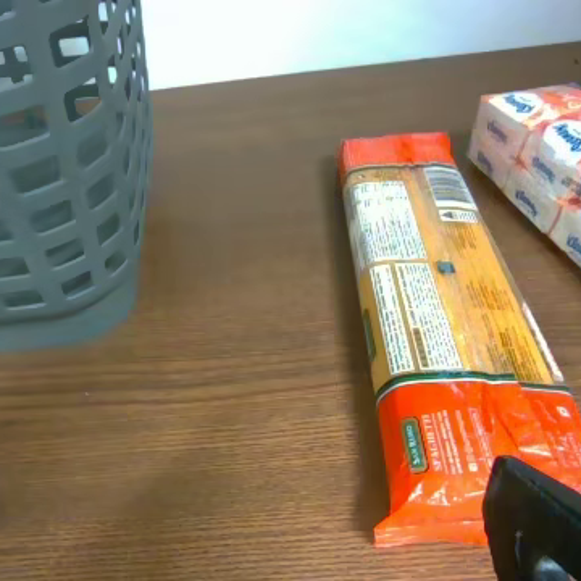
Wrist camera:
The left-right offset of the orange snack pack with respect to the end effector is 0.106 meters right.
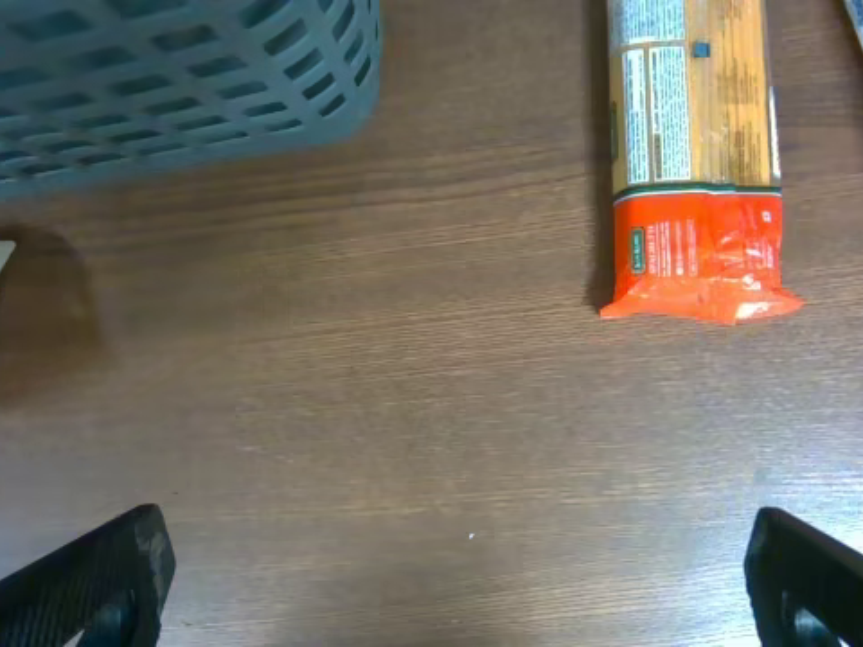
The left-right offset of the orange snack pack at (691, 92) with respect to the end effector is 0.121 meters right.
